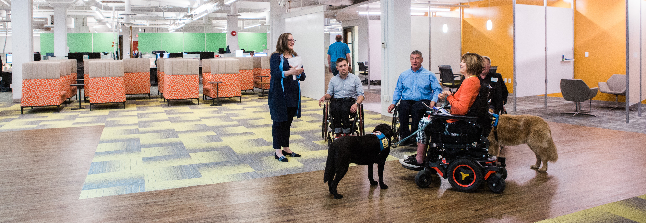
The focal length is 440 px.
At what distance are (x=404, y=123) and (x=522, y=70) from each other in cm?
616

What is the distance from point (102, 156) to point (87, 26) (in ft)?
82.4

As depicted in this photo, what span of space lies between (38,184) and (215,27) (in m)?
31.9

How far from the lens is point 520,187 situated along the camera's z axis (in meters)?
3.62

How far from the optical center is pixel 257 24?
2839 cm

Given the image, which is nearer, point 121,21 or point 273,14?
point 273,14

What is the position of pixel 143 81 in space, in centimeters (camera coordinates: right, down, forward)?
(-455, -77, 1122)

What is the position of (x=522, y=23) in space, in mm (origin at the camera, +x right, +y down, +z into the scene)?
(4536, -2009, 10109)

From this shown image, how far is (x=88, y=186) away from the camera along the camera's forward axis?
3793 mm

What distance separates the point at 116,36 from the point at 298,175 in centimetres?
1981

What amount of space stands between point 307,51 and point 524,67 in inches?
202

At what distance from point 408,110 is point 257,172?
6.31 feet

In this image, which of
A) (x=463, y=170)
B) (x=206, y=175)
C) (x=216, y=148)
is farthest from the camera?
(x=216, y=148)

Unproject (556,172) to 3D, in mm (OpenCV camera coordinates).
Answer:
(2128, 561, 4055)

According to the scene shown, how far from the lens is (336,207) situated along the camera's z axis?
3.20m

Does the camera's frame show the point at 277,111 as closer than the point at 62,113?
Yes

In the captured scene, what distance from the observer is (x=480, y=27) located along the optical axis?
12.3 metres

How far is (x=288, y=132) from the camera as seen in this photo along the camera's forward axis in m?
4.73

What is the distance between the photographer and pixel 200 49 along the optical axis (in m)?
26.0

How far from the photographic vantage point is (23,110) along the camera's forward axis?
29.8 ft

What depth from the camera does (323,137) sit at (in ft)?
19.1

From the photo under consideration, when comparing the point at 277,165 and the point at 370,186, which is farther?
the point at 277,165

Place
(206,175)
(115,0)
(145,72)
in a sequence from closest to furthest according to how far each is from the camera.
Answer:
(206,175), (145,72), (115,0)
